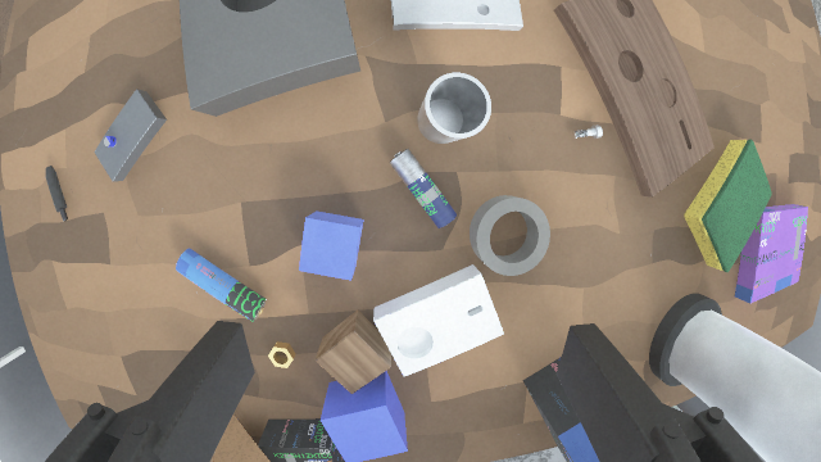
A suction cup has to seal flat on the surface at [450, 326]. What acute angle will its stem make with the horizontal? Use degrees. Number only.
90
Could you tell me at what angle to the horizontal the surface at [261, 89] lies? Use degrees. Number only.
89
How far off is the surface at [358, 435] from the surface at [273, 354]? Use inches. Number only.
3
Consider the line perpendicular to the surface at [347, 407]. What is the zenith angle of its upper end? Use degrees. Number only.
89
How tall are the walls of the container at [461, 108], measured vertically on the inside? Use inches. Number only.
2
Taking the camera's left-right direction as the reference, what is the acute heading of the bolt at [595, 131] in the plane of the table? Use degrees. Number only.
11
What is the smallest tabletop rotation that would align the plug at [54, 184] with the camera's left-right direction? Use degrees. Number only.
64
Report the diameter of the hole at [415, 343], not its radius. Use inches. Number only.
1
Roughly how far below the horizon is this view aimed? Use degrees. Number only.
79
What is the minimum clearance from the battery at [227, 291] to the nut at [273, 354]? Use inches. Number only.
1
